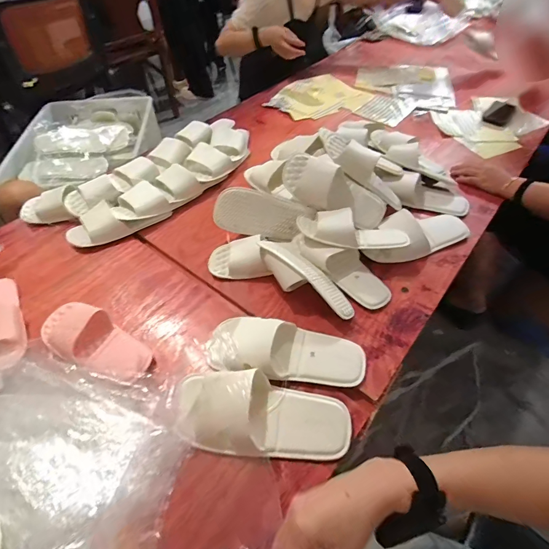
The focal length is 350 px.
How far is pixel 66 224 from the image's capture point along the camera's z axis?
2.711 feet

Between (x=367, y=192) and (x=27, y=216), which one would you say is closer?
(x=367, y=192)

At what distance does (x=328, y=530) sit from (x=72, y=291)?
627mm

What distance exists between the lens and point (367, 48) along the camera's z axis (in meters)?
1.455

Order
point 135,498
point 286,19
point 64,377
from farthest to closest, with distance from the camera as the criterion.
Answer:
point 286,19, point 64,377, point 135,498

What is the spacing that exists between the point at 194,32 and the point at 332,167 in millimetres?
1670

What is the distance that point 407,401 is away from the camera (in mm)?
1069

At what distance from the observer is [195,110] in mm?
2127

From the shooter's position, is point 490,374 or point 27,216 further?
point 490,374

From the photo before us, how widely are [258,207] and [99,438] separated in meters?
0.500

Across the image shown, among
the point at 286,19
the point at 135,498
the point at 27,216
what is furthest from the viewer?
the point at 286,19

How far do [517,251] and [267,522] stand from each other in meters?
0.940

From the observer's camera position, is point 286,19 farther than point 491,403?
Yes

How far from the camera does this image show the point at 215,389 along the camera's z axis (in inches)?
20.93

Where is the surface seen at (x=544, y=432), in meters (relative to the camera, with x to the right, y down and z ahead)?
(0.773, 0.452, 0.976)

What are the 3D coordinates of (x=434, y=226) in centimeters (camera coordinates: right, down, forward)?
(36.0, -10.7, 77.2)

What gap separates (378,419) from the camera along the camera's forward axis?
106.1cm

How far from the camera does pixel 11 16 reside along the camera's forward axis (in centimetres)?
146.2

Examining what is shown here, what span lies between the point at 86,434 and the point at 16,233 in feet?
1.733

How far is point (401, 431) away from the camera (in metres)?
1.049

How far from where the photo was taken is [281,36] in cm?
107.3

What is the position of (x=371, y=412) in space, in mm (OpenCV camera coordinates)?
(155, 222, 556)

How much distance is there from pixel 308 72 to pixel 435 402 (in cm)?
130.0
